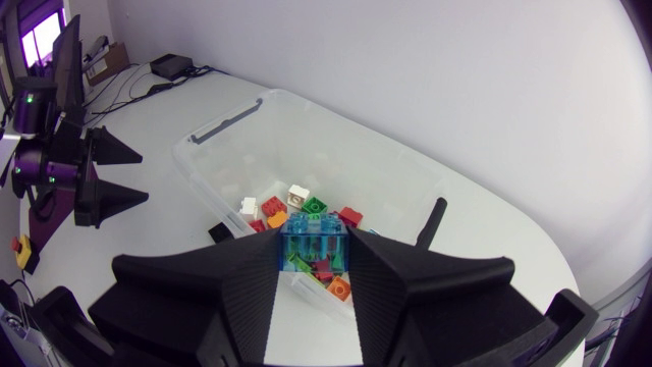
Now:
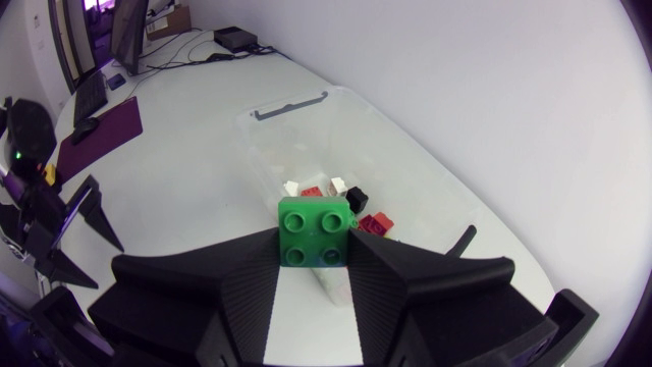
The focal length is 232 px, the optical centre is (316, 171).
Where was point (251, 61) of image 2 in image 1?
[189, 85]
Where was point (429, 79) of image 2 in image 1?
[367, 61]
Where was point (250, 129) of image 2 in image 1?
[191, 155]
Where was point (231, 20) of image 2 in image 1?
[165, 48]
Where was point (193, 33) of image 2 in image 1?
[131, 69]
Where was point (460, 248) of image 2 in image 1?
[433, 225]
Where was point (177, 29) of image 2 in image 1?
[116, 68]
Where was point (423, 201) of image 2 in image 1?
[385, 185]
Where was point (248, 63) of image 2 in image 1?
[187, 88]
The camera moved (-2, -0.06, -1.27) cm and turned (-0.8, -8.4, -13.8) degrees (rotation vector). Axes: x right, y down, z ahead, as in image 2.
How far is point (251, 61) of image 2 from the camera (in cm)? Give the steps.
Same point in image 1: (189, 85)
Lens distortion: too large to triangulate
Depth ≈ 76.1 cm
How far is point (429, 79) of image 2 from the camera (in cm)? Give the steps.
Same point in image 1: (367, 61)
Lens distortion: too large to triangulate
Depth ≈ 46.4 cm
